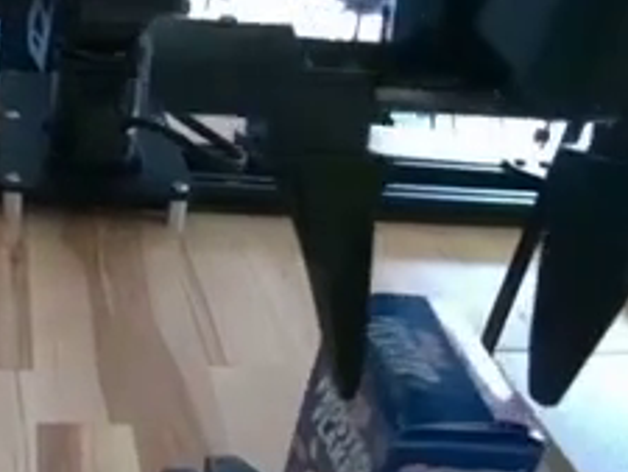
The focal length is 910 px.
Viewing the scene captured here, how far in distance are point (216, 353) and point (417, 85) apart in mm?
264

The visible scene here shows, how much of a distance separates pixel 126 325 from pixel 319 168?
0.901 feet

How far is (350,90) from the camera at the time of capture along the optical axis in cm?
22.5

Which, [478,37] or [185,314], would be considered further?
[185,314]

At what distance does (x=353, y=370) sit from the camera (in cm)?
26.1

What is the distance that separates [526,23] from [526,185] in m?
0.55

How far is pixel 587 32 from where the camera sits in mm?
183

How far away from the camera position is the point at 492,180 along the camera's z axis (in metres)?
0.73

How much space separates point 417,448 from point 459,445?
1.1 centimetres

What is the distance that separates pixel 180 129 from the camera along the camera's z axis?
25.46 inches

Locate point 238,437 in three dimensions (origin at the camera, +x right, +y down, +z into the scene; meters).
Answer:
(-0.034, 0.092, 0.412)

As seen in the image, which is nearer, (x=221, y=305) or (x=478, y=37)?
(x=478, y=37)

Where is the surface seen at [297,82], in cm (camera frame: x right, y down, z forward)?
(-0.5, -3.5, 21.9)

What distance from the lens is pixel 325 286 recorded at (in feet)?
0.81

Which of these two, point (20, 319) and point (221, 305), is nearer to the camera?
point (20, 319)

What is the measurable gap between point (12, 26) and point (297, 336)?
1.653 feet

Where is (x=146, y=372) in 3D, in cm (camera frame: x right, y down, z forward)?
(-8.2, 6.7, 44.0)

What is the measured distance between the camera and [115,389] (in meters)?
0.42

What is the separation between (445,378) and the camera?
26.2cm

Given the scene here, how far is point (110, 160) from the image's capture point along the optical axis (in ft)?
1.92

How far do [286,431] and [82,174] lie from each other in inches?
9.45

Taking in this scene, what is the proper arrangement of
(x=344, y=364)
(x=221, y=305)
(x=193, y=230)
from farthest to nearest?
(x=193, y=230) → (x=221, y=305) → (x=344, y=364)

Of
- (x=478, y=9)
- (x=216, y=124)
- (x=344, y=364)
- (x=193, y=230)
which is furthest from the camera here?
(x=216, y=124)
